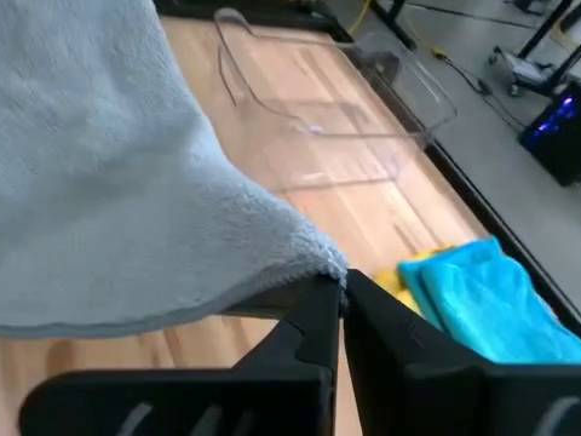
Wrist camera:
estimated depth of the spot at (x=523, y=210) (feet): 7.3
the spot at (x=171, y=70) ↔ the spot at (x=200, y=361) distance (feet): 0.7
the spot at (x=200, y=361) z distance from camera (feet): 0.9
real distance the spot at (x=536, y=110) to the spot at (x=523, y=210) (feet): 4.4
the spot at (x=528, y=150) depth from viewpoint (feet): 8.8
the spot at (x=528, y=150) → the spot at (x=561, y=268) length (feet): 3.4
